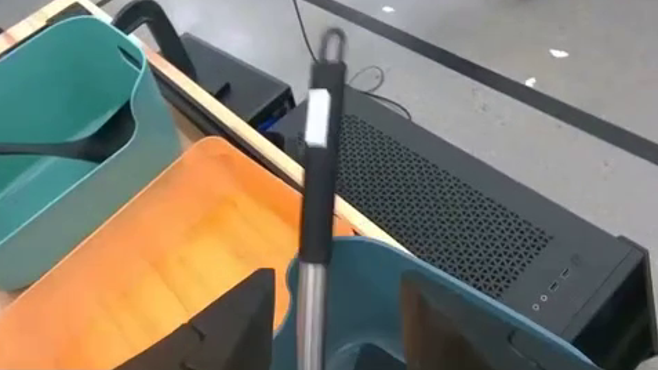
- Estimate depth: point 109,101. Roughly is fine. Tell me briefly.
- Somewhere near 0.5 m.
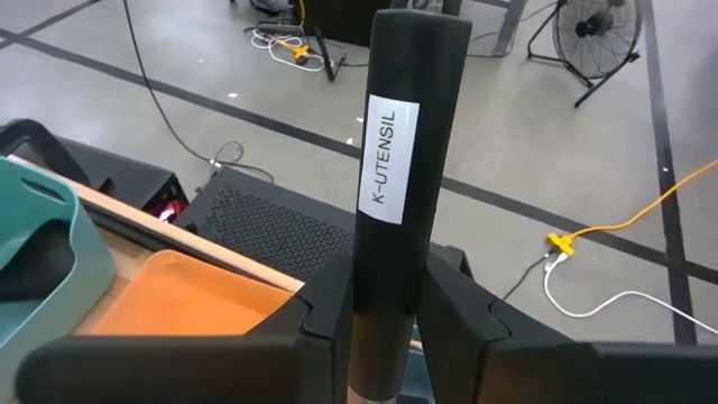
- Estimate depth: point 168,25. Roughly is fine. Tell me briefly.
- Somewhere near 2.4 m.
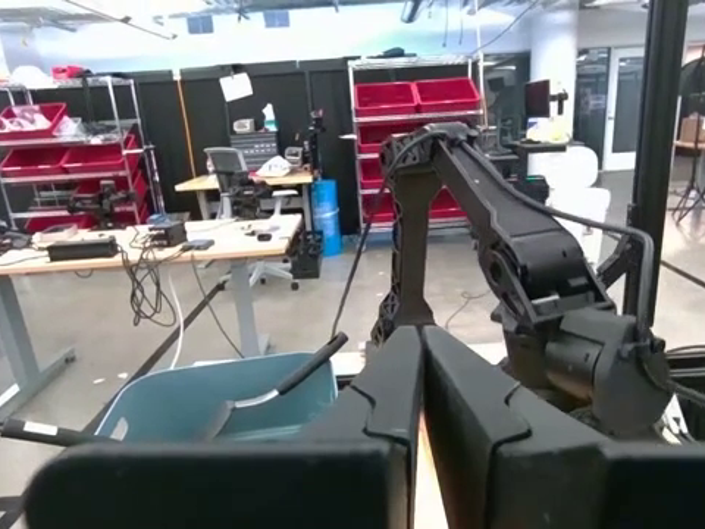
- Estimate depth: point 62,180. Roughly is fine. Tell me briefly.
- Somewhere near 4.6 m.
